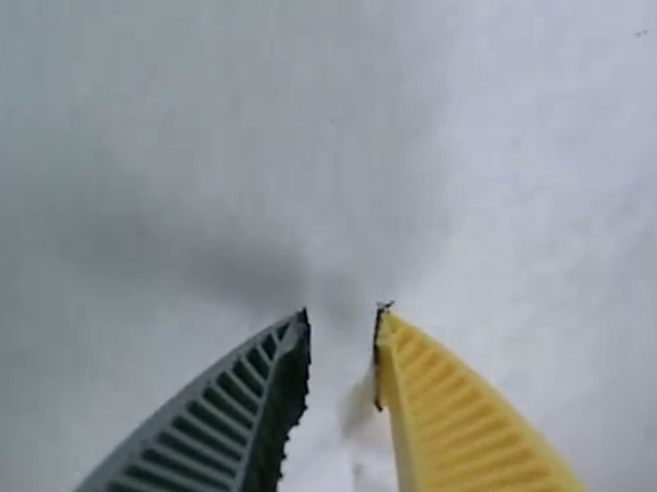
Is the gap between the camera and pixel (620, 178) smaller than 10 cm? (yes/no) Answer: no
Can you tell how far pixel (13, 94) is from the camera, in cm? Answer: 12.9
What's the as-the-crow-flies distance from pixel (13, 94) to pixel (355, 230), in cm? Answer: 7.5
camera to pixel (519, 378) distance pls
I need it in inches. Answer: 5.5
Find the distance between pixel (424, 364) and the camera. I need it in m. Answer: 0.114
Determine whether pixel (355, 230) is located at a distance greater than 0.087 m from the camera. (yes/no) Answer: yes
